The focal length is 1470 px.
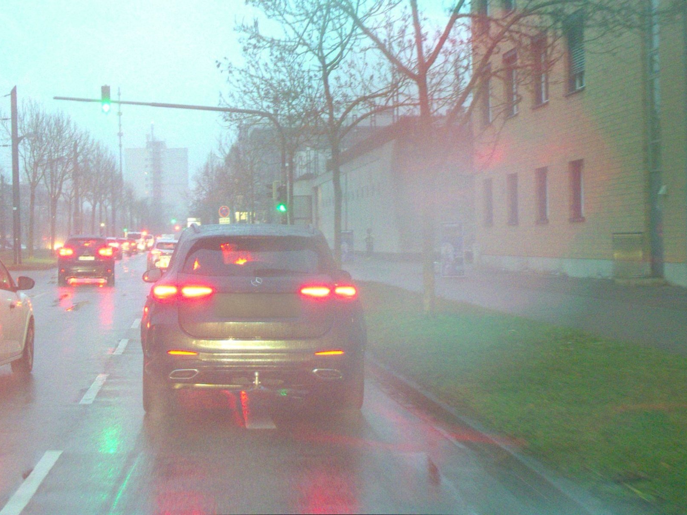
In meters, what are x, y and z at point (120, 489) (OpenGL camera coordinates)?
(-1.67, -1.72, -10.97)

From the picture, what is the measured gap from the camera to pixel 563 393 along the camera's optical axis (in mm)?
12638

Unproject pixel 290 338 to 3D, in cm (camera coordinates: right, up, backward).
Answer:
(-41, -62, -1141)

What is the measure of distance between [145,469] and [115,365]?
845 millimetres

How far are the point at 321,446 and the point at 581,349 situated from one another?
6385 mm

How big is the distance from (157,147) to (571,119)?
96.9 feet

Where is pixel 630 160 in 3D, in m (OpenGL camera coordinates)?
(6.72, 2.25, -34.58)

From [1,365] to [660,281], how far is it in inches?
864

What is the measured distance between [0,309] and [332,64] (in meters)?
22.1

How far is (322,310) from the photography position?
11437 millimetres

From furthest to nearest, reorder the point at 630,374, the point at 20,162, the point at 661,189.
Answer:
the point at 20,162
the point at 661,189
the point at 630,374

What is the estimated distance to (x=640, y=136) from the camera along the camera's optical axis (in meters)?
33.6

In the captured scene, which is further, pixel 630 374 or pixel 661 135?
pixel 661 135

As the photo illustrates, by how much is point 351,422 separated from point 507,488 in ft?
8.02

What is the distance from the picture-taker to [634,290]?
3151cm

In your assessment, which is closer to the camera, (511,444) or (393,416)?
(511,444)

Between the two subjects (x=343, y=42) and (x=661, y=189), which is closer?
(x=661, y=189)

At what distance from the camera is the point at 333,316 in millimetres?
11433

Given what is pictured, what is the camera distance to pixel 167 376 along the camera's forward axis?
11276 mm

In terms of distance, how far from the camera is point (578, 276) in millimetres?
39486

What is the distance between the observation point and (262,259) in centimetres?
1143

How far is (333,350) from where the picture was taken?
11377mm

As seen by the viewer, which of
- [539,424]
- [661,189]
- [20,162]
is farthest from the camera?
[20,162]
